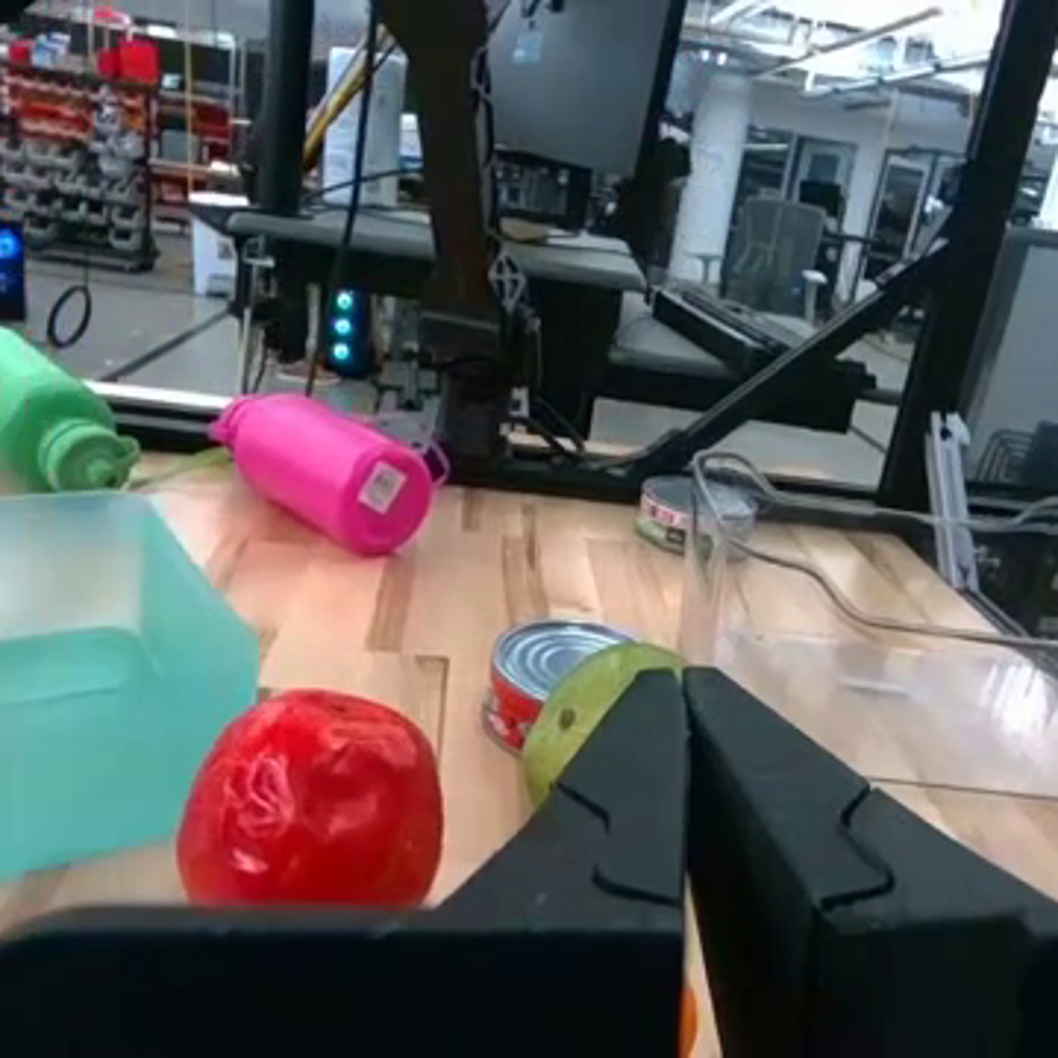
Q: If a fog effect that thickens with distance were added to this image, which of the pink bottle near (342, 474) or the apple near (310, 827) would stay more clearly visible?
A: the apple
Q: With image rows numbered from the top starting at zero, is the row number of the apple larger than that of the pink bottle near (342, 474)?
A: yes
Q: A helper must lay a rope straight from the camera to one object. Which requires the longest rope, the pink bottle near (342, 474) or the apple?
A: the pink bottle
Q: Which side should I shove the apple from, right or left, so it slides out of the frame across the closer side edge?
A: right
